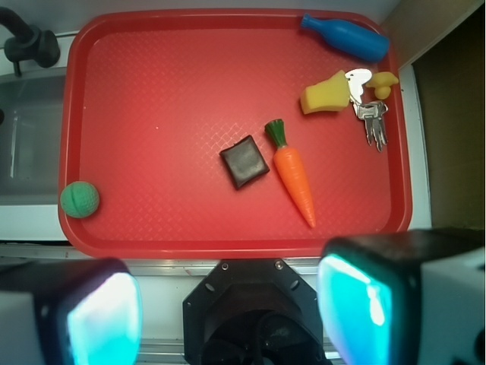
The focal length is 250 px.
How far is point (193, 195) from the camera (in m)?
0.294
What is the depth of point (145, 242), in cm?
28.7
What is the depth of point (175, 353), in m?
0.284
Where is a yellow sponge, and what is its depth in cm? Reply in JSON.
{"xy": [327, 96], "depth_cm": 28.5}
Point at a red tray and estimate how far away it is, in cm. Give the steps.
Position in the image: (152, 68)
Edge pixels: (62, 134), (405, 134)
Apparent span = 405 - 62 = 343 px
Real span ≈ 40.8 cm
Distance from the camera = focal length · real span / apparent span = 250 · 40.8 / 343 = 29.7 cm
